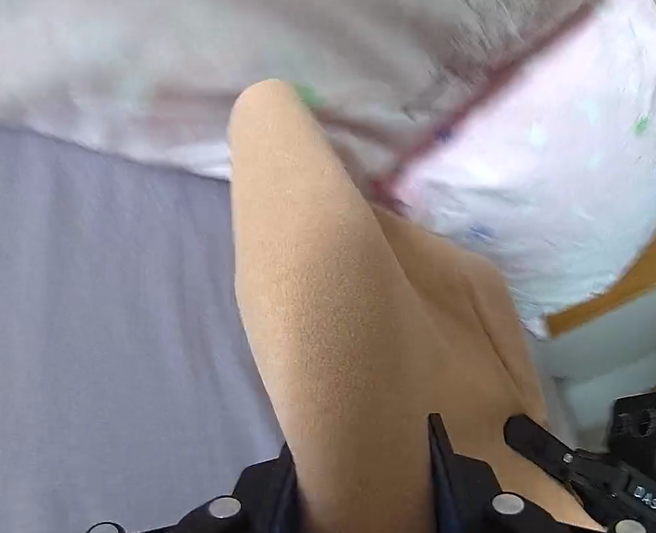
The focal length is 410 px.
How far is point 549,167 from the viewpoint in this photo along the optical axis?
1.026 feet

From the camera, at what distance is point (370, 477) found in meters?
0.092

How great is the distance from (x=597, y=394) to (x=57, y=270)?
451.5cm

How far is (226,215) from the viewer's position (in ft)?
0.753

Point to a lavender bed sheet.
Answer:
(1, 323)

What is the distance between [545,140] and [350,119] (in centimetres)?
18.4

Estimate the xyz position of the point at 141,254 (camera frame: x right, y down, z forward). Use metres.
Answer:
(-0.085, -0.008, 0.174)

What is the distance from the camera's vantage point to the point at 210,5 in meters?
0.133

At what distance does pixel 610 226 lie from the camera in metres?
0.384

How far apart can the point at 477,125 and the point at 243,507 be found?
0.320m

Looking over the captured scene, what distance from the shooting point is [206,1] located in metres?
0.131

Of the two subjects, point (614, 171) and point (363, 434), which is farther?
point (614, 171)

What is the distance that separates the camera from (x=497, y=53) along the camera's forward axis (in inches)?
9.33

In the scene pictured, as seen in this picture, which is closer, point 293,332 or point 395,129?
point 293,332

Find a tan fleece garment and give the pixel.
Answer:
(343, 356)

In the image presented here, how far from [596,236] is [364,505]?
0.425 meters

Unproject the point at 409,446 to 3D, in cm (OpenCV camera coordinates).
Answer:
(2.1, 4.7, 9.9)

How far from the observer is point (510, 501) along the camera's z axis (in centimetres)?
7.0
